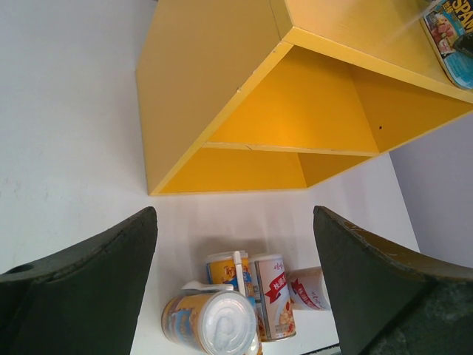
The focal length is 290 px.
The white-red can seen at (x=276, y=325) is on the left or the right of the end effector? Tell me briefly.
It's right for the white-red can seen at (x=276, y=325).
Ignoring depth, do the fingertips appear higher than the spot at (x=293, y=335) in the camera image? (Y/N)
Y.
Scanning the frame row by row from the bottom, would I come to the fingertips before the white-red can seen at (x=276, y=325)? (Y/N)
N.
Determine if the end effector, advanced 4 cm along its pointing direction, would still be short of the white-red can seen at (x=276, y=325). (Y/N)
N
